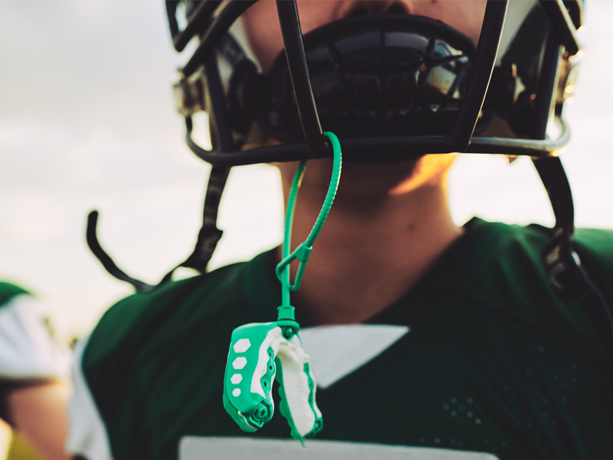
**Question:** Between the green tether strap @ x=307, y=244 and the spot at x=521, y=318, which is at greater depth?
1. the green tether strap @ x=307, y=244
2. the spot at x=521, y=318
**Answer:** 2

**Question:** I'd like the distance from the camera to the green mouthguard @ x=278, y=340.
1. 62.1 centimeters
2. 36.9 centimeters
**Answer:** 2

**Question:** What is the true 3D distance from the spot at x=521, y=318 to the green mouthguard @ x=278, y=340?
1. 18.9 centimeters
2. 37.5 centimeters
**Answer:** 1

**Question:** What is the true 3D distance from the spot at x=421, y=266 to the green tether strap @ x=307, y=244?
1. 22.8 centimeters
2. 16.0 centimeters
3. 11.3 centimeters
**Answer:** 2

